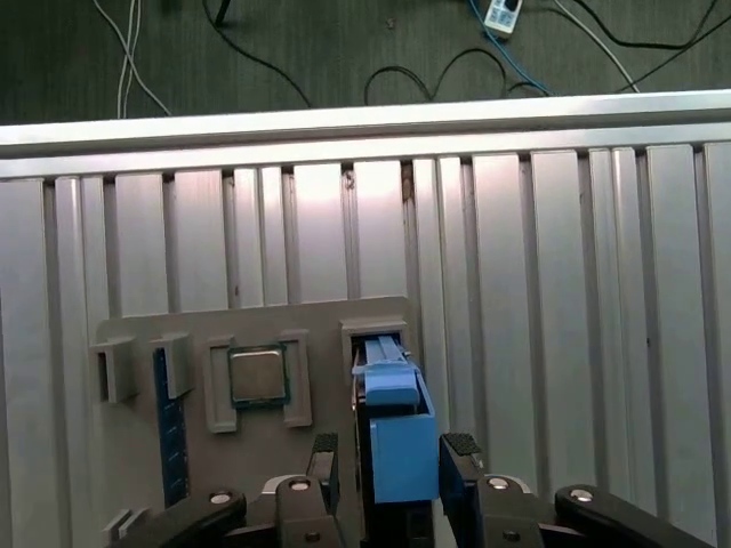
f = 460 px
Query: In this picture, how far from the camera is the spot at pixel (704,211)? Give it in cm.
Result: Close to 30.9 cm.
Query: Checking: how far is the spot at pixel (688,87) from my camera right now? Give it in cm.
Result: It's roughly 116.8 cm from the lens.
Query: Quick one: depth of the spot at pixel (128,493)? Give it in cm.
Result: Around 29.2 cm.
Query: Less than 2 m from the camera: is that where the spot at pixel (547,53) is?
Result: yep
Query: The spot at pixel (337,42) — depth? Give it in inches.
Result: It's roughly 45.1 in from the lens.
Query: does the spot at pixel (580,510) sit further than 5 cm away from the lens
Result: yep
